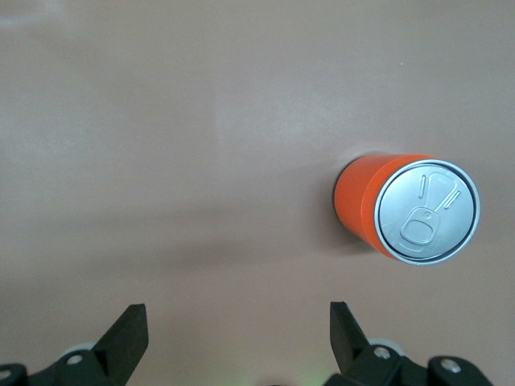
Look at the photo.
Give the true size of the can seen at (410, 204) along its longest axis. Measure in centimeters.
25.2 centimeters
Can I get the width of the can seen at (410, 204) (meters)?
0.164 meters
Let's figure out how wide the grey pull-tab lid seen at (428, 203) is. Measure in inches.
6.3 inches
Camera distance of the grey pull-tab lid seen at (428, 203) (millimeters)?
468 millimeters
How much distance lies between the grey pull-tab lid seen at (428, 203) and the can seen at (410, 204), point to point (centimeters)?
2.7 centimeters
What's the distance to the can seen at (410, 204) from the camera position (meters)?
0.467 meters
